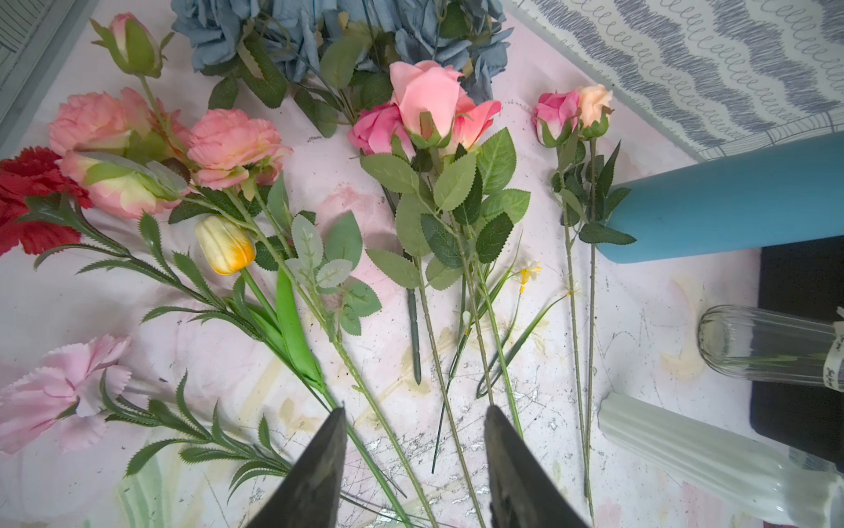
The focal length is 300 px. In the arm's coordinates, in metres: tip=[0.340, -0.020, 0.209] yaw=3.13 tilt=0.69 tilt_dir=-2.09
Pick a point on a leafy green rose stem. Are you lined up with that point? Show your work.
Leafy green rose stem: pixel (318, 310)
Where the gripper would land, going straight down: (341, 344)
Offset right in the image ≈ -0.021 m
Offset up in the image ≈ 0.027 m
Image right, in the arm's axes = (cos(yaw), sin(yaw)) = (cos(3.13), sin(3.13)) = (-1.000, 0.012)
Image up, in the arm's axes = (-sin(yaw), cos(yaw)) = (-0.012, -1.000)
Move = offset right × image right + offset up × image up = -0.021 × (-1.000, 0.012) + 0.027 × (-0.012, -1.000) = (0.021, -0.027) m
Goal = tip + move = (0.340, -0.020) + (0.021, -0.027) = (0.361, -0.047) m
Distance to move = √(0.021² + (-0.027)²) = 0.034 m
Lined up (within 0.02 m)? 0.034 ≥ 0.02, so no
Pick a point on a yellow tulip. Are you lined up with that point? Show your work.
Yellow tulip: pixel (227, 246)
Where the gripper would land, going straight down: (341, 344)
Offset right in the image ≈ -0.087 m
Offset up in the image ≈ 0.073 m
Image right, in the arm's axes = (cos(yaw), sin(yaw)) = (cos(3.13), sin(3.13)) = (-1.000, 0.012)
Image up, in the arm's axes = (-sin(yaw), cos(yaw)) = (-0.012, -1.000)
Move = offset right × image right + offset up × image up = -0.087 × (-1.000, 0.012) + 0.073 × (-0.012, -1.000) = (0.086, -0.074) m
Goal = tip + move = (0.340, -0.020) + (0.086, -0.074) = (0.426, -0.094) m
Distance to move = √(0.086² + (-0.074)²) = 0.113 m
Lined up (within 0.02 m)? 0.113 ≥ 0.02, so no
